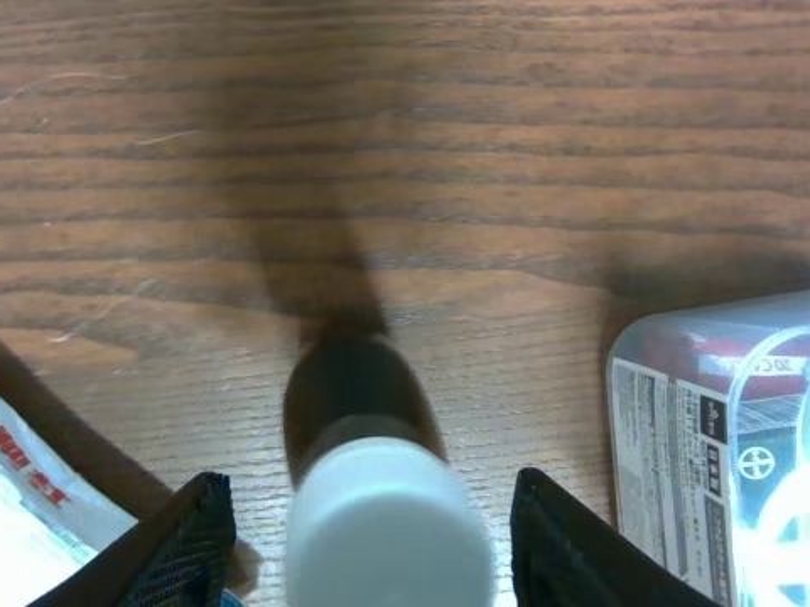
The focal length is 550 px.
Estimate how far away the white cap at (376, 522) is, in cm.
7.4
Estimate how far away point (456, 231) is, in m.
0.18
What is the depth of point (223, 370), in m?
0.18
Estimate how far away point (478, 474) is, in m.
0.18
